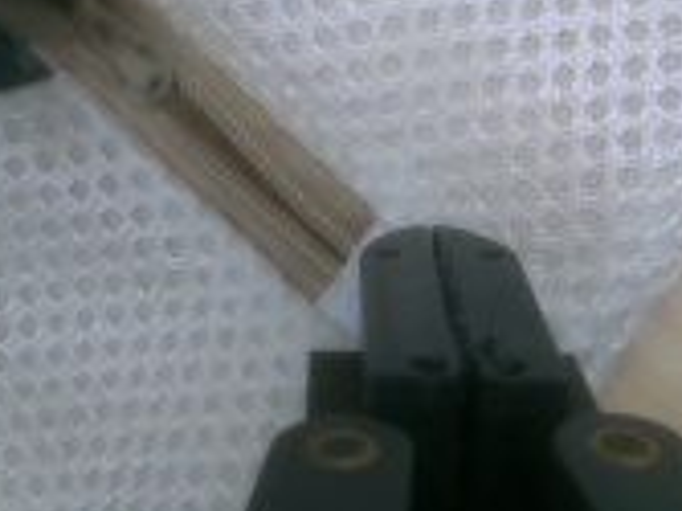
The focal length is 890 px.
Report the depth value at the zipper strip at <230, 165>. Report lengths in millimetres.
around 113 millimetres
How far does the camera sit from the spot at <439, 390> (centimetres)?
around 6.7 centimetres
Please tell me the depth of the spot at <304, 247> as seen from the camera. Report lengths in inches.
around 4.4 inches
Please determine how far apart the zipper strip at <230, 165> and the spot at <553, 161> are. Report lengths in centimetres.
around 4.0 centimetres
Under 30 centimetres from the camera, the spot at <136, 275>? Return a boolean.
true
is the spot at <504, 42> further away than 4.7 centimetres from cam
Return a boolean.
true
